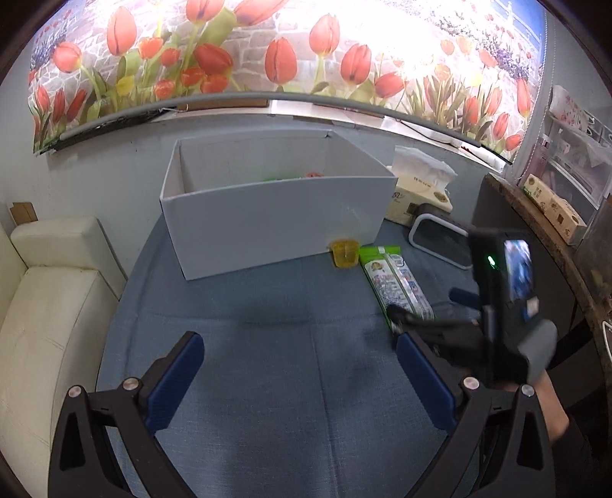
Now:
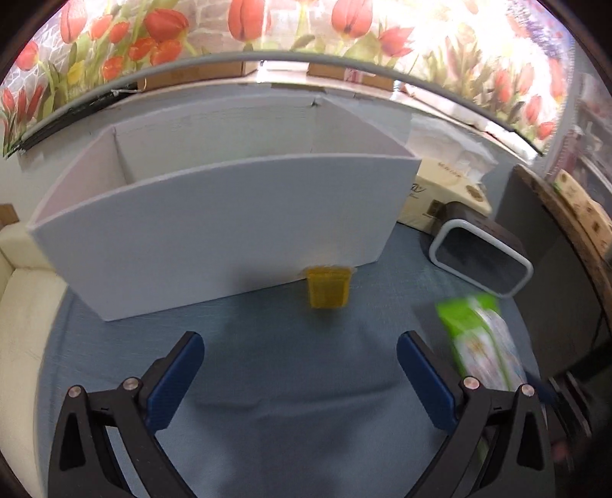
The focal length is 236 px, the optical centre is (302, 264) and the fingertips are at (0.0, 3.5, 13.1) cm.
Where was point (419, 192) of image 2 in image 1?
[400, 198]
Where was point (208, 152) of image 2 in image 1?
[250, 168]
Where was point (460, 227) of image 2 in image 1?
[428, 219]
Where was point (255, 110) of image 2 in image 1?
[287, 140]
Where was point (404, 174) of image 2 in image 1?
[387, 187]
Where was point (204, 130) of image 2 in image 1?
[250, 152]
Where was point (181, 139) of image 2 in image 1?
[232, 157]
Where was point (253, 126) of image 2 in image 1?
[284, 151]
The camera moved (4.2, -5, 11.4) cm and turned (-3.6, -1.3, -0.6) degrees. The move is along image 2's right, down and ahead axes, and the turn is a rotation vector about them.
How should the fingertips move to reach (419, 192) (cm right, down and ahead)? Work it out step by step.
Match in image 1: (400, 198)
Lens distortion: large, but it mostly cancels out here
With the camera's turn undone = (400, 198) rotated by (3.6, 1.3, 0.6) degrees = (409, 182)
Parallax in x = 409 − 419 = -10 px
Pixels from centre = 409 − 302 = 107 px
Depth = (focal length × move right − pixels from centre × move ahead) ÷ parallax = (236 × 4.2 − 107 × 11.4) ÷ (-10) = (991.2 − 1219.8) ÷ (-10) = -228.6 ÷ (-10) = 22.9 cm
Right of the camera ≈ 12.9 cm
Down from the camera ≈ -8.0 cm
Offset = (right, down, depth) − fingertips = (12.9, -8.0, 22.9) − (0.0, 3.5, 13.1) = (12.9, -11.5, 9.8) cm
Is that point where the fingertips would close? no
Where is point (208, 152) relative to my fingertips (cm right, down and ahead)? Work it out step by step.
Match in image 1: (250, 168)
Lens distortion: too large to triangulate
Depth by eye ≈ 26.5 cm
Right of the camera ≈ -12.3 cm
Down from the camera ≈ -14.6 cm
Offset = (right, down, depth) − fingertips = (-12.3, -14.6, 26.5) − (0.0, 3.5, 13.1) = (-12.3, -18.1, 13.4) cm
Is that point where the fingertips would close? no
